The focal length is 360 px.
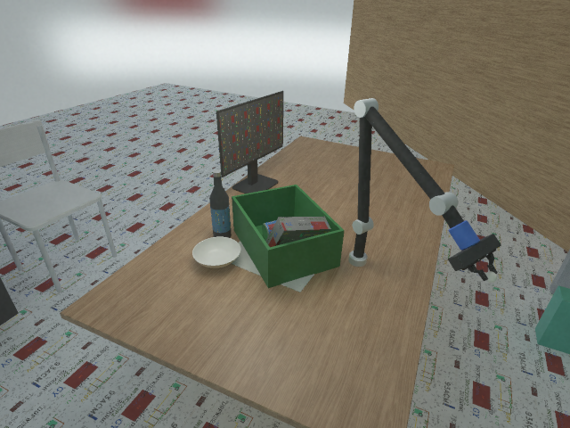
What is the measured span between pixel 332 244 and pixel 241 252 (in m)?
0.378

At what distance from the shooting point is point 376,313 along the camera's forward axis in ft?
3.951

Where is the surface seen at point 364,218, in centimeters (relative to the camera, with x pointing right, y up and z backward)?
(29.1, -1.4, -131.1)

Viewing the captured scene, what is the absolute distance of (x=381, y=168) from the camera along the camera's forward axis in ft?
7.251

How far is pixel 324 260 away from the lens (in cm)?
135.6

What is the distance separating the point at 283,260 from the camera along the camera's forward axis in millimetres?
1267

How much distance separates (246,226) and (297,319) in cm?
41.7

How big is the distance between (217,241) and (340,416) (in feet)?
2.659

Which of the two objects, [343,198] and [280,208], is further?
[343,198]

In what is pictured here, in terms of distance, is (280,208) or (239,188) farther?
(239,188)

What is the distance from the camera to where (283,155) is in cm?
235.4

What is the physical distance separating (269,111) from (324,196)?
52.0 cm

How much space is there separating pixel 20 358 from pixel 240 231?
1291mm

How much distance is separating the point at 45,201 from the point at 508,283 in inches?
113.93

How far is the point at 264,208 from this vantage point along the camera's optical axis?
1.606 meters

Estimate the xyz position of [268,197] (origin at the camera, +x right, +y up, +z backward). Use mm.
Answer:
(-70, 72, -1588)

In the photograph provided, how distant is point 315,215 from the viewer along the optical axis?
58.63 inches

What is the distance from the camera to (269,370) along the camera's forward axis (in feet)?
3.349

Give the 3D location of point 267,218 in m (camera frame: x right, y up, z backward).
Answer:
(-0.076, -0.018, -1.641)

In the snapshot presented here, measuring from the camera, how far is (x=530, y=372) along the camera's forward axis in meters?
1.750
